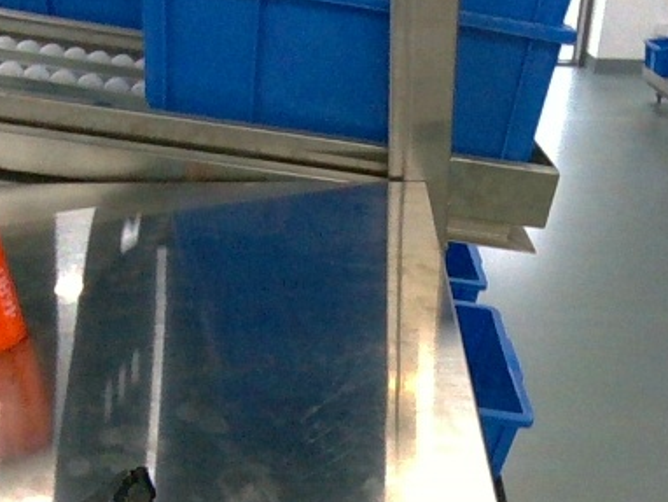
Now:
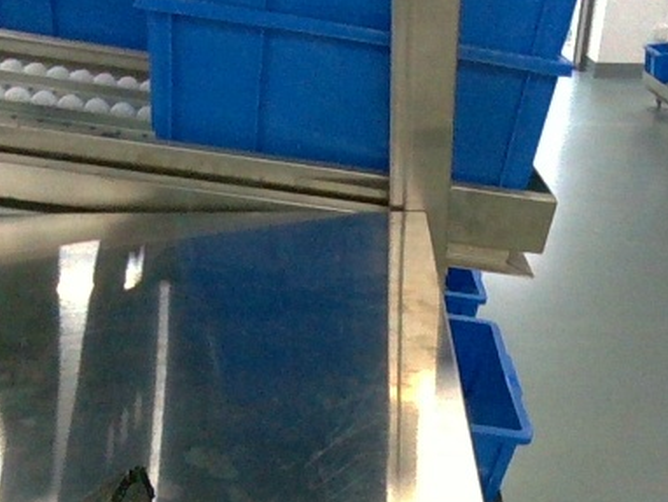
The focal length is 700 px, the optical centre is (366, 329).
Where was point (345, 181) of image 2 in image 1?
[343, 152]
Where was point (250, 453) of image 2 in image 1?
[243, 409]
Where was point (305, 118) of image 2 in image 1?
[302, 88]
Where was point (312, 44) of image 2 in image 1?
[309, 11]
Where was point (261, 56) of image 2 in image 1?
[257, 24]
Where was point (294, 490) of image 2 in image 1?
[288, 444]
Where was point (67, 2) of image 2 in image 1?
out of view
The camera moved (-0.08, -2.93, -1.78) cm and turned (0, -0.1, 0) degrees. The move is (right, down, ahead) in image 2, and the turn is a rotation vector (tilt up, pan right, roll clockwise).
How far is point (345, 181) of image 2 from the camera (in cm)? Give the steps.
Match in image 1: (343, 152)
Lens distortion: small
With the camera's turn undone = (343, 152) rotated by (0, 0.1, 0) degrees = (344, 152)
Disparity in y = 152 - 181 = -29 px
Pixels from centre = 152 - 329 = -177 px
Depth = (focal length * move down - pixels from centre * move ahead) / disparity = (700 * (-2.93) - (-177) * (-1.78)) / (-29) = (-2051 - 315.06) / (-29) = -2366.06 / (-29) = 81.6 cm
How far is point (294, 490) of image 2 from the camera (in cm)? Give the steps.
Match in image 1: (288, 444)
Lens distortion: small
With the camera's turn undone = (288, 444) rotated by (0, 0.1, 0) degrees = (289, 444)
Disparity in y = 444 - 490 = -46 px
Pixels from centre = 444 - 329 = 115 px
Depth = (focal length * move down - pixels from centre * move ahead) / disparity = (700 * (-2.93) - 115 * (-1.78)) / (-46) = (-2051 - (-204.7)) / (-46) = -1846.3 / (-46) = 40.1 cm
